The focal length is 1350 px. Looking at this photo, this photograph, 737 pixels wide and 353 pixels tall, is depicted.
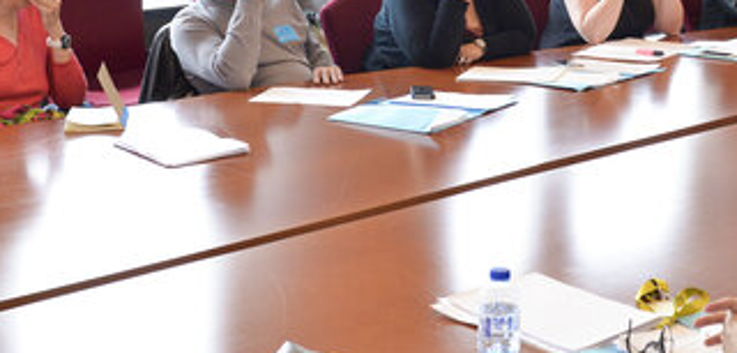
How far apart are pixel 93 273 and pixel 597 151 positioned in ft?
4.33

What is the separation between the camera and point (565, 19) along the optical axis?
5078 mm

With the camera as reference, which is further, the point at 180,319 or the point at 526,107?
the point at 526,107

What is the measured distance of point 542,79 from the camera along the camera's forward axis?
408 cm

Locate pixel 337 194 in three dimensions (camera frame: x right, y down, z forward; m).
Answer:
(-0.06, 0.04, 2.90)

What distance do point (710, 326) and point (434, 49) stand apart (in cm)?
238

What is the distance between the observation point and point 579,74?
163 inches

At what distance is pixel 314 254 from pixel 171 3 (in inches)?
144

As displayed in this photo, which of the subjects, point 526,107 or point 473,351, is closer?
point 473,351

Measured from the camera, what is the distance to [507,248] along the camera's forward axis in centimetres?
253

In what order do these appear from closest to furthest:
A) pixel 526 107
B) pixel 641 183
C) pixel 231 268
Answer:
pixel 231 268 < pixel 641 183 < pixel 526 107

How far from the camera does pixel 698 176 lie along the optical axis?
303cm

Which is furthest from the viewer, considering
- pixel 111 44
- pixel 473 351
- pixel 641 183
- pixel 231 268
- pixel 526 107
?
pixel 111 44

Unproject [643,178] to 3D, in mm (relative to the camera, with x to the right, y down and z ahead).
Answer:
(617, 7, 3002)

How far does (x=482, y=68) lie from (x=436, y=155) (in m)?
1.16

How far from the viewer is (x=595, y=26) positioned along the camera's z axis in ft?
16.2

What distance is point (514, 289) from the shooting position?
2302 millimetres

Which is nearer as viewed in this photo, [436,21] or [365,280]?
[365,280]

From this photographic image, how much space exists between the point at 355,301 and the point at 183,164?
1.02 meters

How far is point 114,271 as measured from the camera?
2463mm

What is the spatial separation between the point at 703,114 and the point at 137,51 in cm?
258

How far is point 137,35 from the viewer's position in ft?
17.8

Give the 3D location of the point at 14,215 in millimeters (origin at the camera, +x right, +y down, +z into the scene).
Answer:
(-703, 75, 2806)
